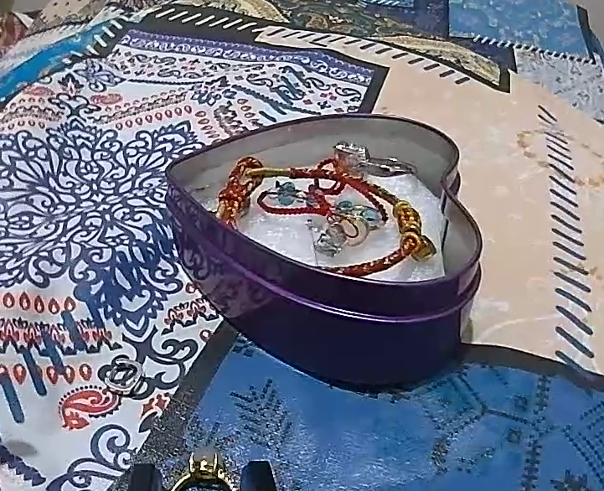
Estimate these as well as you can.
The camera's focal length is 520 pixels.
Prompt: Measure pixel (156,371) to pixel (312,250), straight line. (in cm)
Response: Around 5.7 cm.

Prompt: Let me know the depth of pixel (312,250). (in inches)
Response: Around 6.0 in.

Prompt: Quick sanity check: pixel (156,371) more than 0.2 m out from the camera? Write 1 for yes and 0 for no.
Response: 0

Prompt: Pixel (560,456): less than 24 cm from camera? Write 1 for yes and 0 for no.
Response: 1

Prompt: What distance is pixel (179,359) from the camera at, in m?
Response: Around 0.143 m.

